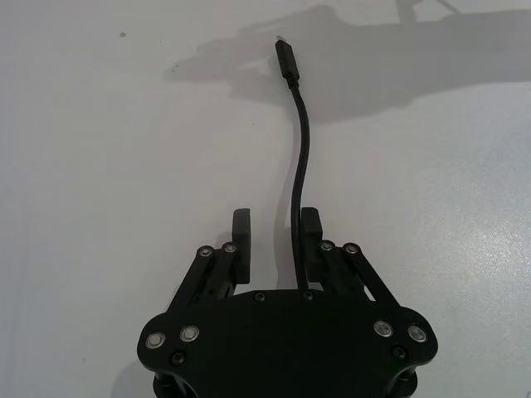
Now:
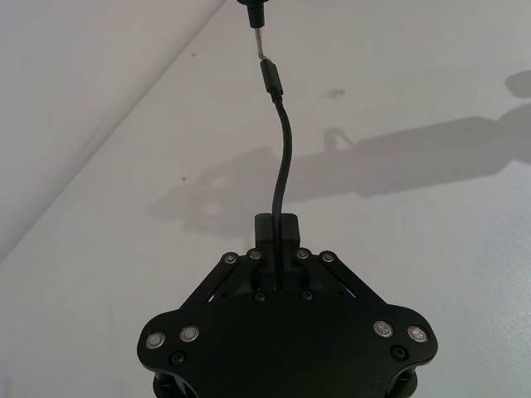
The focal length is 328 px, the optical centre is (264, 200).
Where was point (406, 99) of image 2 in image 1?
out of view
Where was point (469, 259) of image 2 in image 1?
[469, 165]
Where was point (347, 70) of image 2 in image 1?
out of view
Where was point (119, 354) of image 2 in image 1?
[36, 233]
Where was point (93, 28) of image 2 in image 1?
out of view
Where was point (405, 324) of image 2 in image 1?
on the gripper
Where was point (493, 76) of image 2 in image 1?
out of view
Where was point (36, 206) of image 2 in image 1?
out of view
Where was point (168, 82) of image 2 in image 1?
out of view
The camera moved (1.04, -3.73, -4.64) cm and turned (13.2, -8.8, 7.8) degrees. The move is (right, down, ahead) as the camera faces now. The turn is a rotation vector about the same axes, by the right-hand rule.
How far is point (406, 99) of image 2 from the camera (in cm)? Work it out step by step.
Match in image 1: out of view, so can't triangulate
Estimated depth: about 32.6 cm
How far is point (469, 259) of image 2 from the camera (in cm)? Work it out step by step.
Match in image 1: (469, 165)
Lens distortion: small
Corrected for the turn = (469, 165) rotated by (-13.2, 8.8, -7.8) degrees = (542, 207)
Parallax in x = 542 - 469 = 73 px
Pixels from centre = 542 - 264 = 278 px
Depth = (focal length * move right - pixels from centre * move ahead) / parallax = (328 * 1.04 - 278 * (-4.64)) / 73 = (341.12 - (-1289.92)) / 73 = 1631.04 / 73 = 22.3 cm
